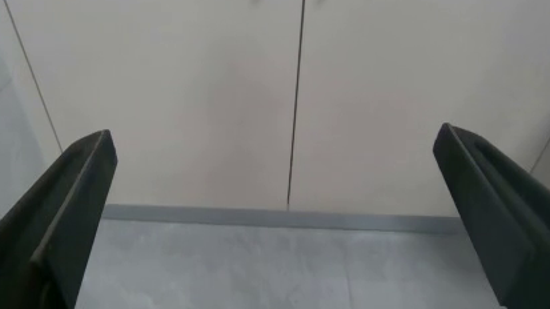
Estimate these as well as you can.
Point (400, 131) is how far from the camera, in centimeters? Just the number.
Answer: 74.2
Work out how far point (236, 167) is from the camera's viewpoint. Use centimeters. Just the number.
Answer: 79.3
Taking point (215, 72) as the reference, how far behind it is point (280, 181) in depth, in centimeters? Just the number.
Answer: 16.9
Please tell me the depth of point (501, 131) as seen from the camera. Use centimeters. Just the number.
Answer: 74.4
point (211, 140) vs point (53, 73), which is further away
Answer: point (211, 140)
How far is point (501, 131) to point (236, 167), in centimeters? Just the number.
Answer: 45.7
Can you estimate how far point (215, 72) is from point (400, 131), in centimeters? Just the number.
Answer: 32.6
